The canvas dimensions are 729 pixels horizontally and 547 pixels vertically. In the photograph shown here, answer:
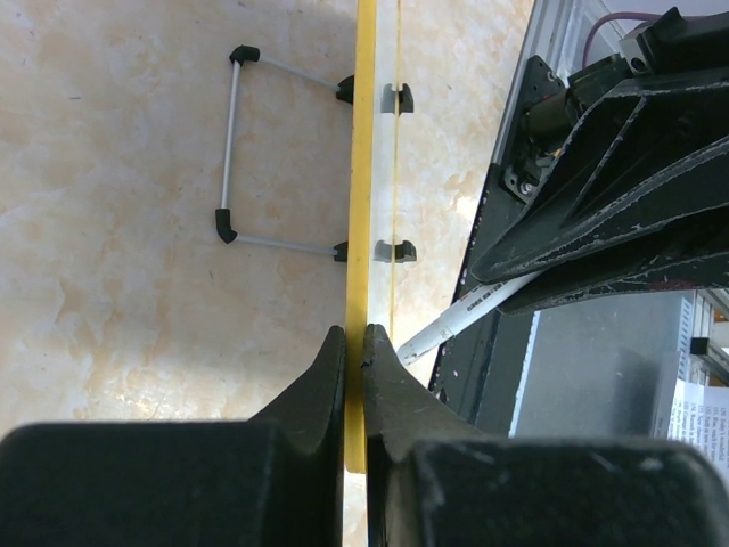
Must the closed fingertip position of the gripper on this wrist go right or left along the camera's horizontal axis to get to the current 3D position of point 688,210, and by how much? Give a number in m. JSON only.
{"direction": "right", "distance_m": 0.090}

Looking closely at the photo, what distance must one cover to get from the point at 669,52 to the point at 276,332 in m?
0.30

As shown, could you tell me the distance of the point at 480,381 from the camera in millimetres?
507

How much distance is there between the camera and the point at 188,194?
352 mm

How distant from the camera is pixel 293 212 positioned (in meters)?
0.40

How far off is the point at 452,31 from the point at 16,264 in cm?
47.9

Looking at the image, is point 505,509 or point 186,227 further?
point 186,227

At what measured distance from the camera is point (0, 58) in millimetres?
292

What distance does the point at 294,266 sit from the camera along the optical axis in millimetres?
397

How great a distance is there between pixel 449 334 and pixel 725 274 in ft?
0.29

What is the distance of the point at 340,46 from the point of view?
1.470 feet

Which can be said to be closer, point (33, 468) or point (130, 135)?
point (33, 468)

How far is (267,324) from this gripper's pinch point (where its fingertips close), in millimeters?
240

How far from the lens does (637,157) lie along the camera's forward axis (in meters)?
0.16

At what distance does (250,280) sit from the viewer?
373mm

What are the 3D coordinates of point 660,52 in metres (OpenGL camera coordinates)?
(0.097, 0.072, -0.161)

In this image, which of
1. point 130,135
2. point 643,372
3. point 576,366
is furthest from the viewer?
point 643,372

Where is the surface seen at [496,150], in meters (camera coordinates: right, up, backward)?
(0.151, 0.141, -0.567)

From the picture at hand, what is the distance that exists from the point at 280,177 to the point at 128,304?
0.15 m

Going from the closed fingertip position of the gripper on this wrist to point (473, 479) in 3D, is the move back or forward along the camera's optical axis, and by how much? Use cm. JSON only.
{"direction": "back", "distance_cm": 11.7}

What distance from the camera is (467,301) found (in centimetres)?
18.2

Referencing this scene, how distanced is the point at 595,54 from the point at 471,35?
280 millimetres

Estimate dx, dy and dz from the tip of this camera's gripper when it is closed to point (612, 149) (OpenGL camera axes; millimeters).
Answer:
(82, 59, -11)

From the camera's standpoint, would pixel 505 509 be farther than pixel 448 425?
No

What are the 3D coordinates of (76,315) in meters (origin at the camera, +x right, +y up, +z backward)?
(-0.180, -0.026, -0.302)

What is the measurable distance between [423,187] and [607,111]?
1.055 ft

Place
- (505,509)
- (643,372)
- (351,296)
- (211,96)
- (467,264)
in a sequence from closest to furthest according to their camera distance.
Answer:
1. (505,509)
2. (351,296)
3. (211,96)
4. (467,264)
5. (643,372)
